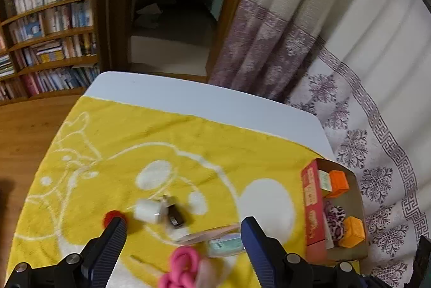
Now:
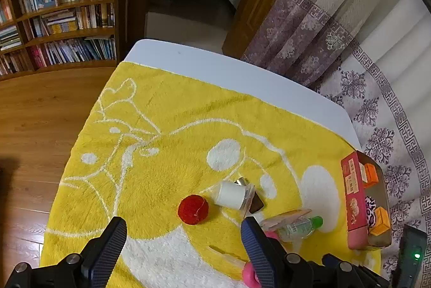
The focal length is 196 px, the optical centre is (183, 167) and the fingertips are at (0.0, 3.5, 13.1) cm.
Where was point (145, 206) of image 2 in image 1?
[81, 219]
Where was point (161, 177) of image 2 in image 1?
[96, 196]
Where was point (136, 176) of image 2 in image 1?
[77, 194]
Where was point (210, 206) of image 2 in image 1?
[130, 221]
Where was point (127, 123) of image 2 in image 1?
[77, 151]
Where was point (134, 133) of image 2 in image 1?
[80, 160]
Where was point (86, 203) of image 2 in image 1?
[41, 215]
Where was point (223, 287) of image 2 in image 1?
out of view
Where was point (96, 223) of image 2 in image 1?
[47, 230]
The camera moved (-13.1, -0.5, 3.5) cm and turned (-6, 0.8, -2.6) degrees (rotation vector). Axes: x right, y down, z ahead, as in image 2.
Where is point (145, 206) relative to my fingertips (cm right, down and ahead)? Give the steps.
In image 1: (81, 219)
Lens distortion: too large to triangulate
Estimated depth ≈ 26.8 cm
Right of the camera = (x − centre x) × depth ÷ focal length = (145 − 183) × 26.8 ÷ 196 = -5.2 cm
Down from the camera = (y − centre y) × depth ÷ focal length = (206 − 167) × 26.8 ÷ 196 = 5.3 cm
Offset = (right, down, depth) − fingertips = (-5.2, 5.3, 26.8) − (0.0, 3.5, 13.1) = (-5.2, 1.8, 13.7) cm
Between the fingers? no
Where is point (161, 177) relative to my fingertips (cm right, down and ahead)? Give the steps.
In image 1: (96, 196)
Lens distortion: too large to triangulate
Estimated depth ≈ 29.3 cm
Right of the camera = (x − centre x) × depth ÷ focal length = (161 − 183) × 29.3 ÷ 196 = -3.3 cm
Down from the camera = (y − centre y) × depth ÷ focal length = (177 − 167) × 29.3 ÷ 196 = 1.5 cm
Offset = (right, down, depth) − fingertips = (-3.3, 1.5, 29.3) − (0.0, 3.5, 13.1) = (-3.3, -2.0, 16.2) cm
Between the fingers? no
